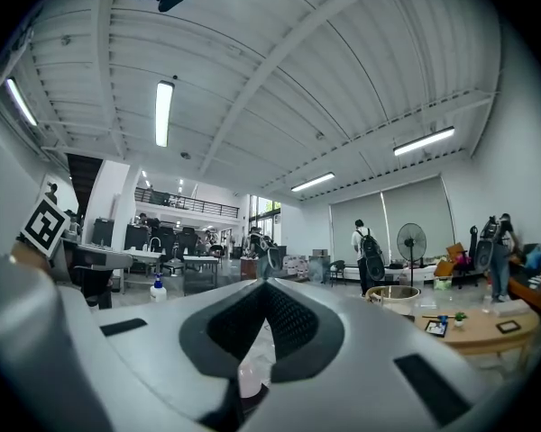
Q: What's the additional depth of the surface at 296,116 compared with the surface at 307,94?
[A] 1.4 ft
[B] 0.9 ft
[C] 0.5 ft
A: A
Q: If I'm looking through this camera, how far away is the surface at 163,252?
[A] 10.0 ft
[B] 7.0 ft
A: A
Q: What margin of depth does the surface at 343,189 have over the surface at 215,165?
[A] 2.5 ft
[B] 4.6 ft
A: B
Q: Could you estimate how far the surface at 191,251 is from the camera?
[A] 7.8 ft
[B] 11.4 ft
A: B
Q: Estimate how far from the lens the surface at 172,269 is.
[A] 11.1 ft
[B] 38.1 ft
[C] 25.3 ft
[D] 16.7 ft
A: A
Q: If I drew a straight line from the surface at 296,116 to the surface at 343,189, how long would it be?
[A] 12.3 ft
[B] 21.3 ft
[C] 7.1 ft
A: A
